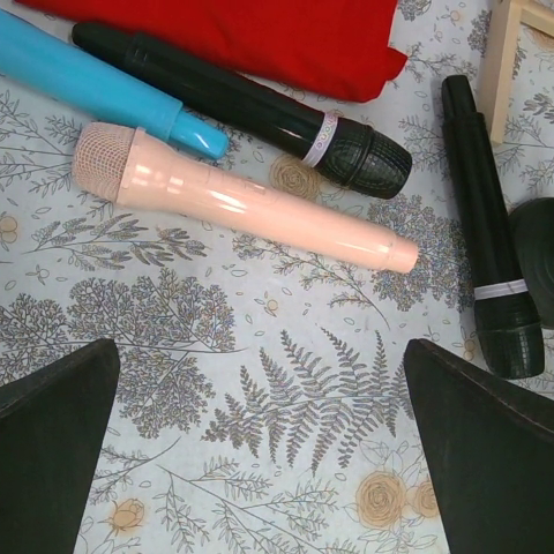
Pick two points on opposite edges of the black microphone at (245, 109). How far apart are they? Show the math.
Real span ≈ 23.3 cm
Edge pixels: (71, 37), (407, 177)
Apparent span = √((407 − 71)² + (177 − 37)²) = 364 px
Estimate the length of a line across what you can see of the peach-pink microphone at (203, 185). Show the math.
Real span ≈ 21.0 cm
Edge pixels: (76, 153), (395, 234)
Apparent span = √((395 − 76)² + (234 − 153)²) = 329 px
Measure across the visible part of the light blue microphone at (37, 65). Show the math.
Real span ≈ 3.1 cm
Edge pixels: (29, 85), (50, 36)
Apparent span = √((50 − 29)² + (85 − 36)²) = 53 px
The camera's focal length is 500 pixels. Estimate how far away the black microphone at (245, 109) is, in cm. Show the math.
Depth = focal length × real span ÷ apparent span = 500 × 23.3 ÷ 364 = 32.0 cm
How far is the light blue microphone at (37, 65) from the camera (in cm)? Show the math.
Depth = focal length × real span ÷ apparent span = 500 × 3.1 ÷ 53 = 29.2 cm
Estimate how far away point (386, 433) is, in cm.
35.7
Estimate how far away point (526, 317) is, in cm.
35.4
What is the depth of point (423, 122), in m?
0.392
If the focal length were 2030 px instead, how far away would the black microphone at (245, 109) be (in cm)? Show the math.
Depth = focal length × real span ÷ apparent span = 2030 × 23.3 ÷ 364 = 129.9 cm
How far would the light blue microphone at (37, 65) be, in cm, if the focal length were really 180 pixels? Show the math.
Depth = focal length × real span ÷ apparent span = 180 × 3.1 ÷ 53 = 10.5 cm
